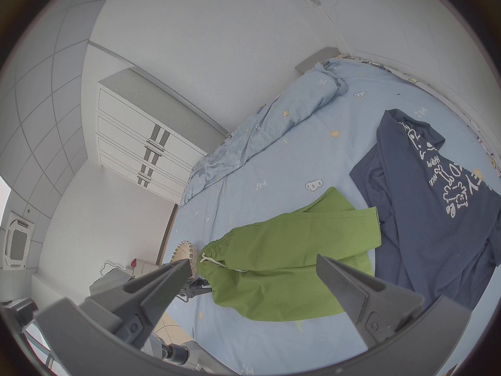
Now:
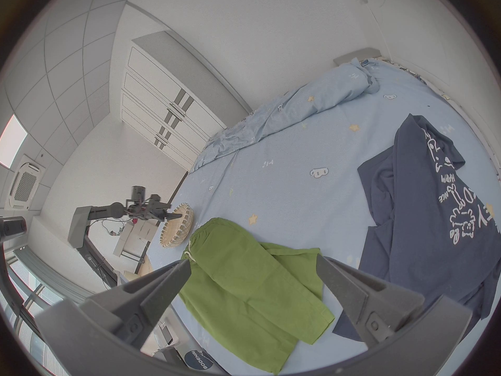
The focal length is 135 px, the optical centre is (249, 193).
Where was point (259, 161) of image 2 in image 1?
[251, 184]
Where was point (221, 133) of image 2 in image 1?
[203, 161]
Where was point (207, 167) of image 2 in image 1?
[198, 199]
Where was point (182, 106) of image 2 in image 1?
[160, 142]
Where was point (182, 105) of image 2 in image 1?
[159, 140]
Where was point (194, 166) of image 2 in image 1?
[184, 199]
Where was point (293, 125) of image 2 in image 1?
[274, 142]
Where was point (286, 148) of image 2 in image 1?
[274, 167]
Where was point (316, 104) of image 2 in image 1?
[292, 118]
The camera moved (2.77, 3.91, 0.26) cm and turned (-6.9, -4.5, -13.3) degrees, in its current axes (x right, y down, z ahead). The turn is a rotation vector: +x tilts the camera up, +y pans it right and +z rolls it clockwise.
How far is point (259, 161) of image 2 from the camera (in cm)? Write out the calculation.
Same point in image 1: (251, 184)
Lens distortion: small
With the camera's turn undone = (251, 184) rotated by (6.9, 4.5, 13.3) degrees = (266, 169)
Shift in y = 169 - 161 = 8 px, too small to triangulate
Depth by eye: about 58.9 cm
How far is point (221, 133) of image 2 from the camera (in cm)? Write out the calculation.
Same point in image 1: (203, 161)
Lens distortion: small
With the camera's turn undone = (203, 161) rotated by (6.9, 4.5, 13.3) degrees = (223, 135)
Shift in x = 223 - 221 = 2 px, too small to triangulate
Depth by eye: about 128.4 cm
